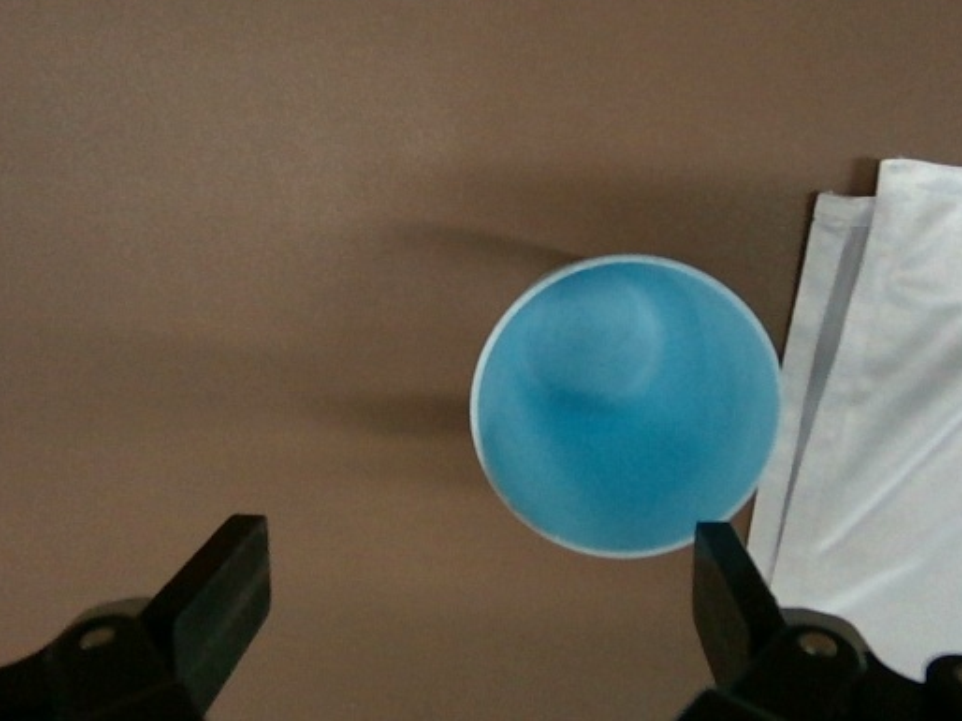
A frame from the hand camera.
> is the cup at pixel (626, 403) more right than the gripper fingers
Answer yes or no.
Yes
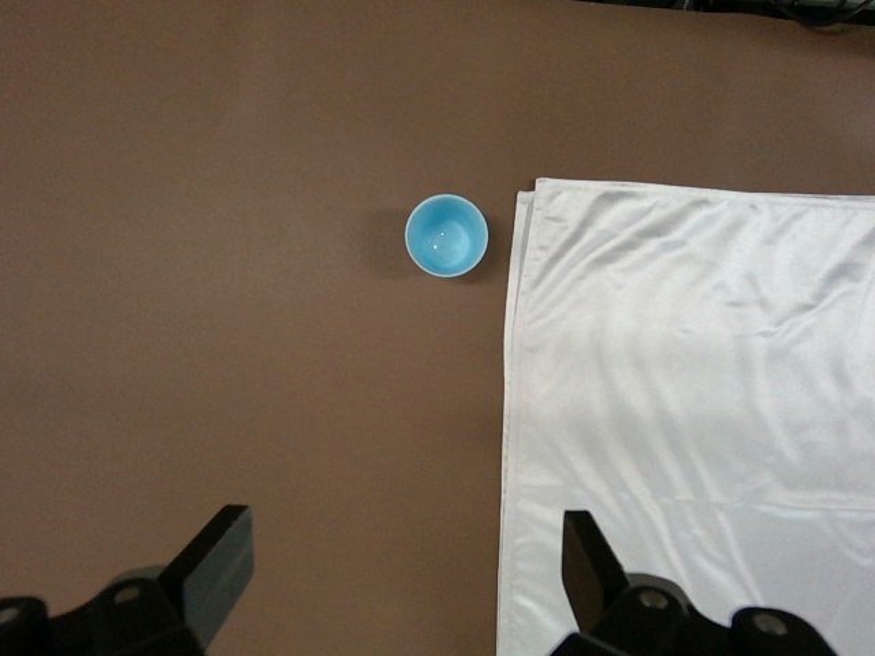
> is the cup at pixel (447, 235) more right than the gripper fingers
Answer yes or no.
Yes
